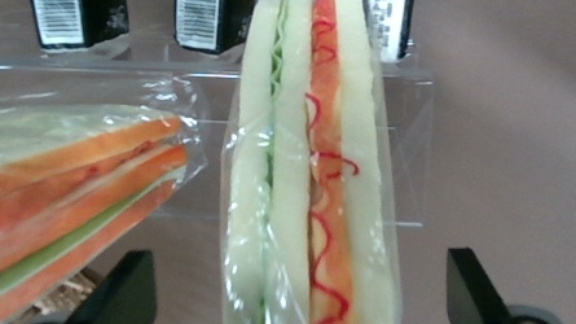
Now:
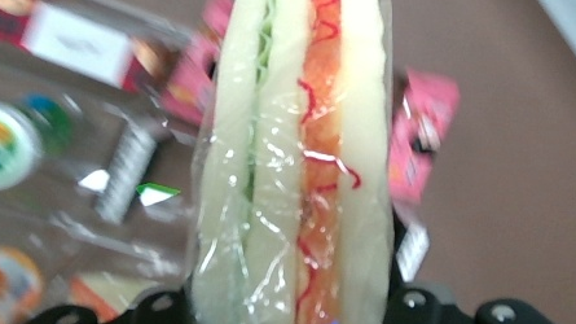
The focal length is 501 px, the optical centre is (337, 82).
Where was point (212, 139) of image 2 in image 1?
moved
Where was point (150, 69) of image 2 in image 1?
out of view
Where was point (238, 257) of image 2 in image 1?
moved
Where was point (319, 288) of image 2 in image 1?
moved
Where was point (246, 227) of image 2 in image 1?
moved
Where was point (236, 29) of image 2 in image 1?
moved
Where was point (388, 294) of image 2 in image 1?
on the gripper
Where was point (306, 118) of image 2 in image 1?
moved
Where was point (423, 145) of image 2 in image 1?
out of view
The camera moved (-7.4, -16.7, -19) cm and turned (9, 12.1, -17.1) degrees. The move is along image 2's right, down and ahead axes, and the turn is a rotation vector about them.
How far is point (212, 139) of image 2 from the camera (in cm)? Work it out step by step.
Match in image 1: it moved, so can't triangulate
Estimated depth: about 13.9 cm
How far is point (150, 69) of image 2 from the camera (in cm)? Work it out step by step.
Match in image 1: out of view, so can't triangulate
Estimated depth: about 40.9 cm
